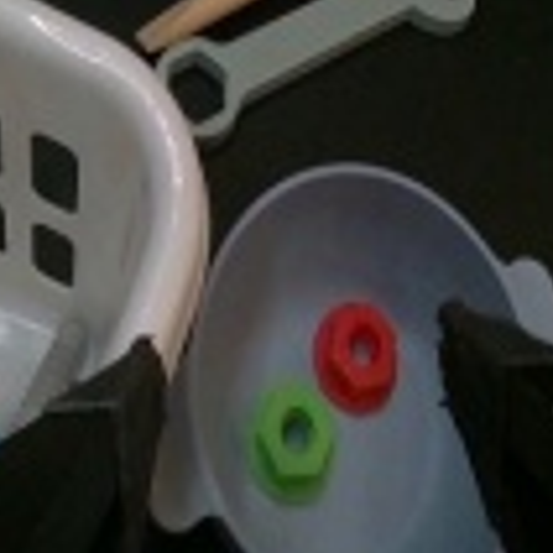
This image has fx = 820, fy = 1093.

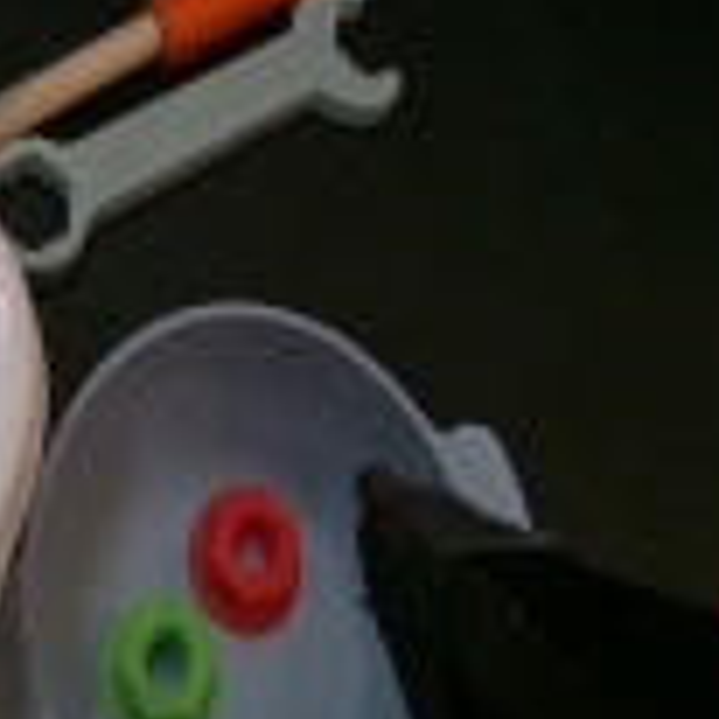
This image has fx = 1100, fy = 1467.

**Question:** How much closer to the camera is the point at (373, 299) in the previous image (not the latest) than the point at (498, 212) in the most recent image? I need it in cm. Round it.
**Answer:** 9 cm

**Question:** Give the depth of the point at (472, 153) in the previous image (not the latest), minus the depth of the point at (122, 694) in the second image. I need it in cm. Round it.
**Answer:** 8 cm

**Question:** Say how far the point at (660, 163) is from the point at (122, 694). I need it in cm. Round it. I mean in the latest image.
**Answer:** 26 cm

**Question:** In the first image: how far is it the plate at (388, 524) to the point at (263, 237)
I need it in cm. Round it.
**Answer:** 9 cm

